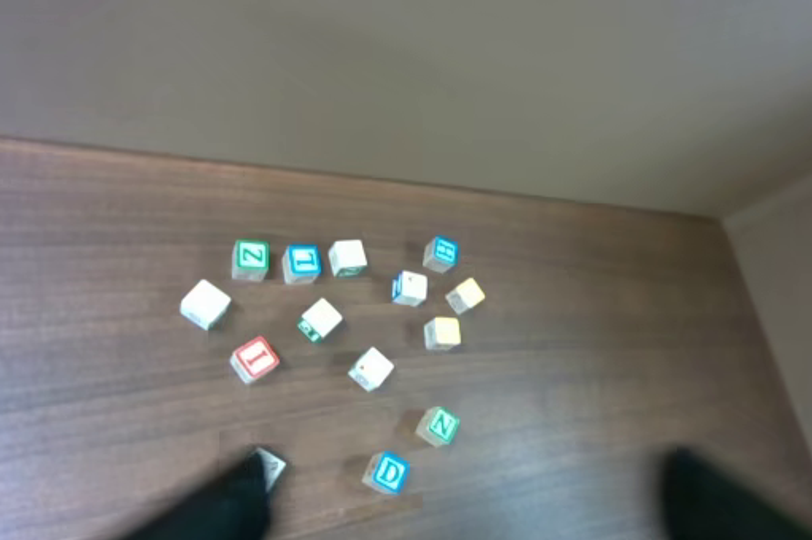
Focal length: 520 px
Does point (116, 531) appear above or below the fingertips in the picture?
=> Below
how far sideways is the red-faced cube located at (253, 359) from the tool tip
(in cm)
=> Left 20.4 centimetres
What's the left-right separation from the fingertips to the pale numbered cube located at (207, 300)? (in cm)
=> Left 24.6 centimetres
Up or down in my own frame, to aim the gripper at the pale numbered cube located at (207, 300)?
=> Down
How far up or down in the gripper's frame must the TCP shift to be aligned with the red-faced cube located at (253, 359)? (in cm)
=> Down 19.4 centimetres
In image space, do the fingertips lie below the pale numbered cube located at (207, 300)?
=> Yes
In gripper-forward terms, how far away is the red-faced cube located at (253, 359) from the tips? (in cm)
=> ~32.1 centimetres
